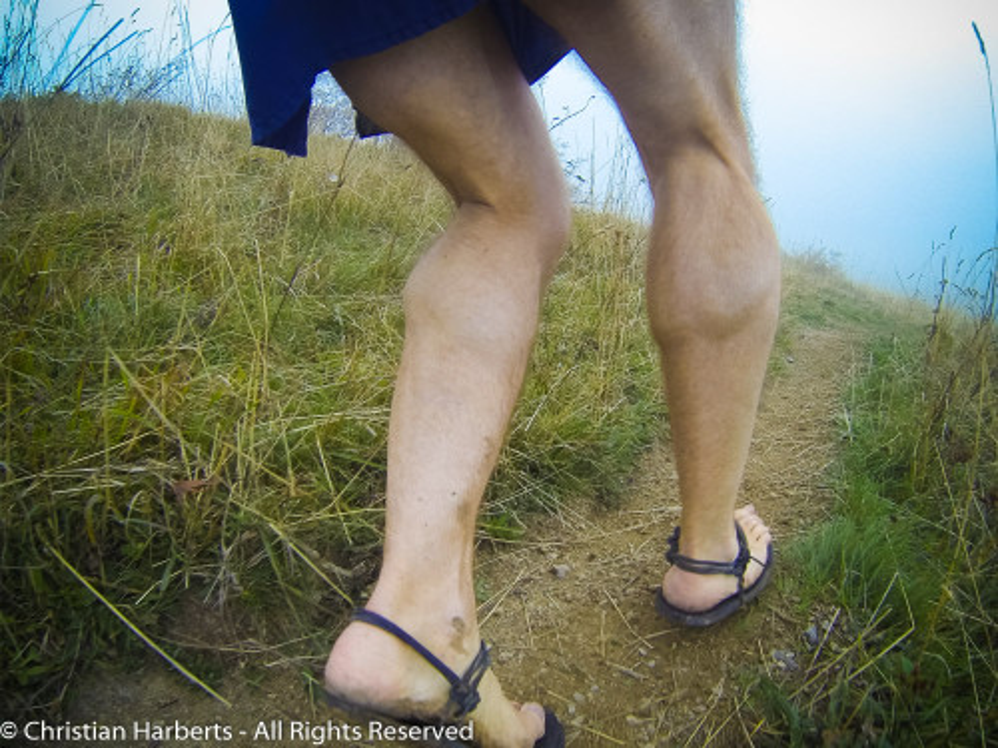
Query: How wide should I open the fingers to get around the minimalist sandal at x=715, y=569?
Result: Approximately 10.1 cm
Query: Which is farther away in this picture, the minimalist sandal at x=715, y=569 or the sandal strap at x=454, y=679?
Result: The minimalist sandal
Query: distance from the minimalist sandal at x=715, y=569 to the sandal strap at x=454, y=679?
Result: Approximately 30.4 cm
